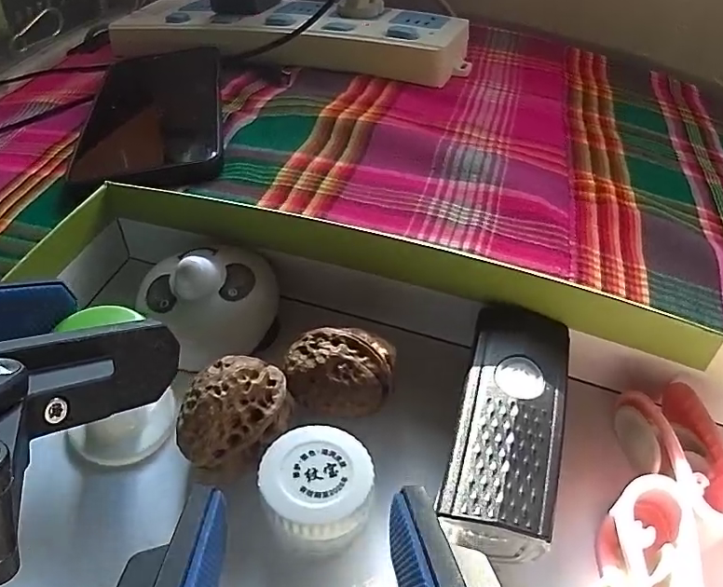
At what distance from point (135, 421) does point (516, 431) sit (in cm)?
10.0

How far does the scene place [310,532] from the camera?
0.383 ft

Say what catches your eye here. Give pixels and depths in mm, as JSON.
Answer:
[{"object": "power strip", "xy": [361, 52], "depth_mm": 321}, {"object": "black lighter", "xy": [508, 441], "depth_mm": 126}, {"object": "white-capped bottle", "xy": [316, 479], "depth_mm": 123}, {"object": "green-edged white box", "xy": [400, 254], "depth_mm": 161}, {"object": "phone", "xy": [152, 116], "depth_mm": 274}, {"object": "red-white clip", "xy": [679, 469], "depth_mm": 125}]

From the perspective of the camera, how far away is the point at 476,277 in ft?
0.512

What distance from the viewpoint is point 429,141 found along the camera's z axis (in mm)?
265

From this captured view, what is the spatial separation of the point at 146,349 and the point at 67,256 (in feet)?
0.266

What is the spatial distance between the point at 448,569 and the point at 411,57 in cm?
29.2

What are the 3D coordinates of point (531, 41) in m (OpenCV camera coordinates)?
(0.133, -0.195, 0.399)

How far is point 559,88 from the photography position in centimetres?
33.6

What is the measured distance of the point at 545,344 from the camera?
147mm

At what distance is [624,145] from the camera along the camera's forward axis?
287 mm

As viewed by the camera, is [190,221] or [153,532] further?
[190,221]

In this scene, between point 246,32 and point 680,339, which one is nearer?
point 680,339

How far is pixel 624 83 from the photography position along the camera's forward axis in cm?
35.6

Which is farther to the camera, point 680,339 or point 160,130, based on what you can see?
point 160,130

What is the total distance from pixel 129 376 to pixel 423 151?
186 millimetres

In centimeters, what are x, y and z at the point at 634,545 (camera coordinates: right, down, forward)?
(6.6, 5.6, 11.4)

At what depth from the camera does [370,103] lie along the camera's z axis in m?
0.297
